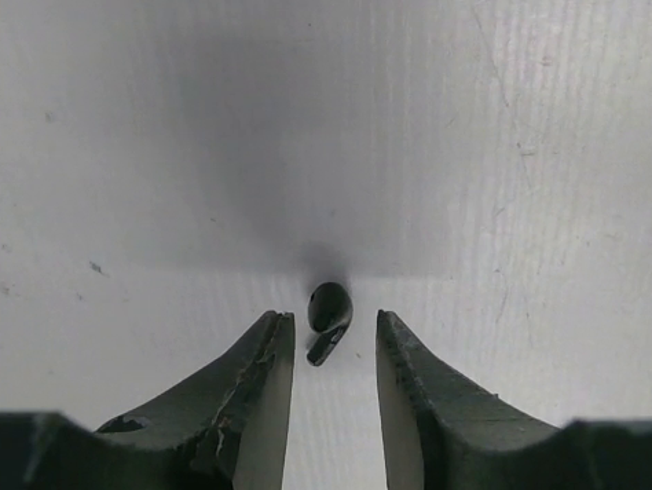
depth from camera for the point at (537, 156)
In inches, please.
5.8 in.
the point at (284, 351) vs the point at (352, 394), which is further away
The point at (352, 394).
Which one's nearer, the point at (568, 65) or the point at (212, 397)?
The point at (212, 397).
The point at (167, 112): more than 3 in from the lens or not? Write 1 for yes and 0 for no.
1
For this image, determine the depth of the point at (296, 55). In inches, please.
5.5 in.
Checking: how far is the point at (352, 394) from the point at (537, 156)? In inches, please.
3.9 in.
